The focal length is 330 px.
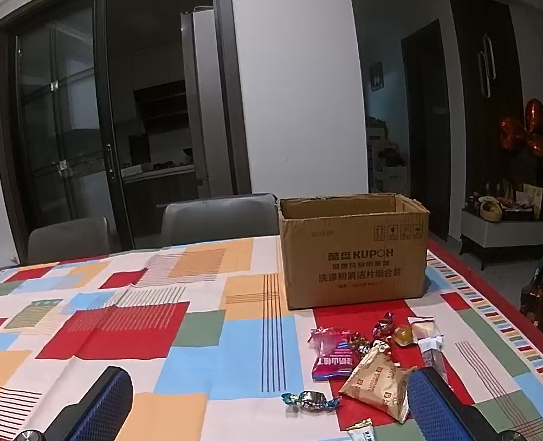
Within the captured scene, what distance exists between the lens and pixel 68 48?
1.547 m

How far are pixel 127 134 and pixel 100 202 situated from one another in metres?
2.429

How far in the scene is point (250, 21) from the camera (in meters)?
1.464

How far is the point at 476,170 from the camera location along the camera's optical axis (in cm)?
240.2

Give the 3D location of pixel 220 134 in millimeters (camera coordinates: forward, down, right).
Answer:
(1732, -464, -269)

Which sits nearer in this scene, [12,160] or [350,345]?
[350,345]

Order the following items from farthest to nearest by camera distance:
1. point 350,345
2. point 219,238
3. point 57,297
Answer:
point 219,238 > point 57,297 > point 350,345

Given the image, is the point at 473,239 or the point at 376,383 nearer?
the point at 376,383

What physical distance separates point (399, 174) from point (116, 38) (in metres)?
3.596

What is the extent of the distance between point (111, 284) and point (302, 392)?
573 millimetres

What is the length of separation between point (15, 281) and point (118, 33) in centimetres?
324.7

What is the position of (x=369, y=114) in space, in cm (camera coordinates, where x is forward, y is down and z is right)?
(449.8, -155.8, 138.4)

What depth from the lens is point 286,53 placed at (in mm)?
1513

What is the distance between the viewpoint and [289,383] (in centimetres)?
35.7

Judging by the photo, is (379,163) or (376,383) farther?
(379,163)

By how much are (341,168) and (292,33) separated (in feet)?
2.435

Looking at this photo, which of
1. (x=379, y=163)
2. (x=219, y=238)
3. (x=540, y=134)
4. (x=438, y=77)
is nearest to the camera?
(x=219, y=238)

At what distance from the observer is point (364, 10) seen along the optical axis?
321.8cm

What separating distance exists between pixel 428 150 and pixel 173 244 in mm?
3043

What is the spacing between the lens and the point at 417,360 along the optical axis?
0.366 metres

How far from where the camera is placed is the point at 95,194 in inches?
70.07

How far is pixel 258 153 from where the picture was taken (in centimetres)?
164.1

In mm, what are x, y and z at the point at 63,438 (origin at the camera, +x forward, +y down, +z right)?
(59, 53, -54)
